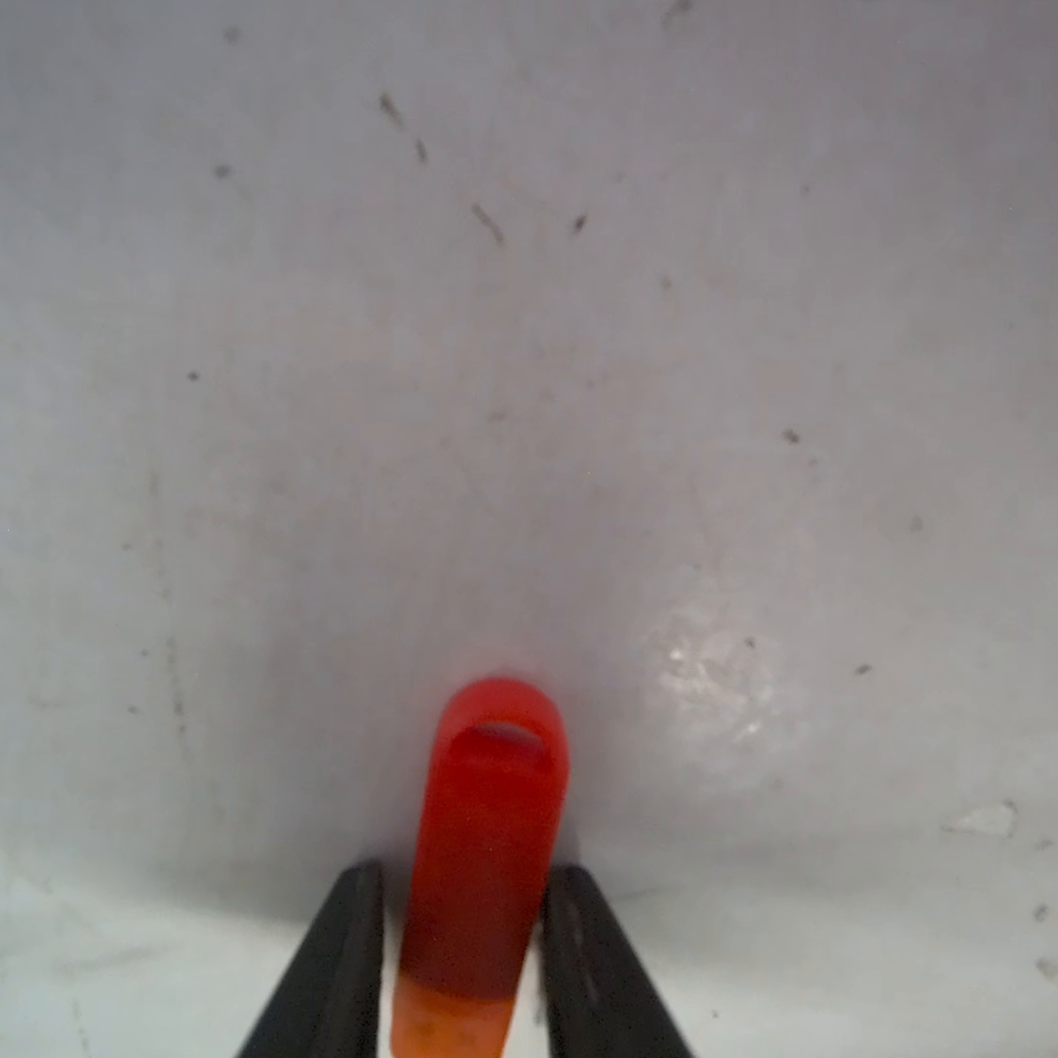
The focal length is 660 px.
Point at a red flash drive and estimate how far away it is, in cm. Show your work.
Position in the image: (497, 762)
Endpoints: (412, 873), (543, 894)
Size in the image = √((543 − 412)² + (894 − 873)²) = 133 px
True size ≈ 1.7 cm
Depth = focal length × true size ÷ size in the image = 660 × 1.7 ÷ 133 = 8.4 cm
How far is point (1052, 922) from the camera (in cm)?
9.7
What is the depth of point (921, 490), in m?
0.074
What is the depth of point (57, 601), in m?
0.080
